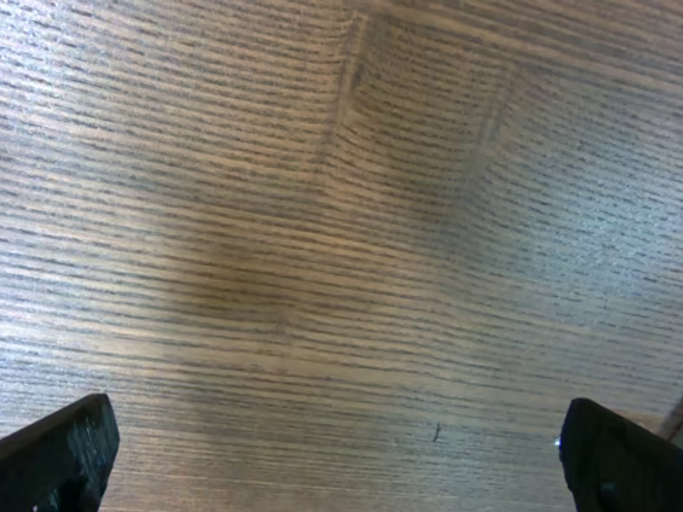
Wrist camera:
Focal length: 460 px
How far off is the spot at pixel (57, 317) from whoever took this picture? -> 11.7 cm
I'd like the distance from the camera to the spot at pixel (150, 77). -> 10.0 cm
Compute the norm of the vector from the spot at pixel (57, 317) to the spot at pixel (347, 152). -> 8.4 cm
